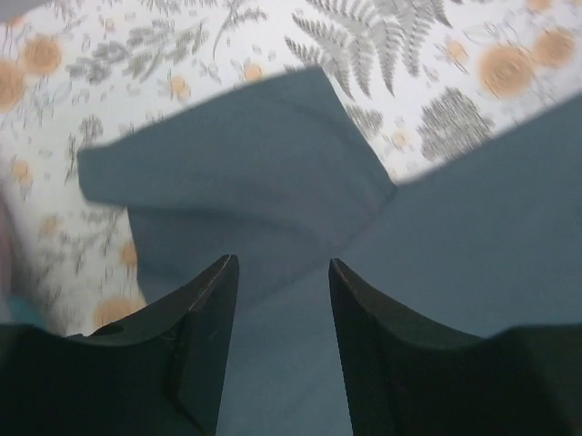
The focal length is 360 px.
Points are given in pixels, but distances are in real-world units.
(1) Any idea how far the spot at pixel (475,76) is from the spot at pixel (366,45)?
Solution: 0.087 meters
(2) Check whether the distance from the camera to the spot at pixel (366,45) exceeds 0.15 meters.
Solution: yes
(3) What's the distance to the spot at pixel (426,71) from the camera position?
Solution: 0.270 meters
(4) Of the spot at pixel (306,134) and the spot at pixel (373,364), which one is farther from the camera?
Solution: the spot at pixel (306,134)
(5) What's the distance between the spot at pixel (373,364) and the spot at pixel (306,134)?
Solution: 0.222 meters
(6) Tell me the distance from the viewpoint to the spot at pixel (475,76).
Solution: 0.270 meters
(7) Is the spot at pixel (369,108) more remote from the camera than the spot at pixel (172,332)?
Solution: yes
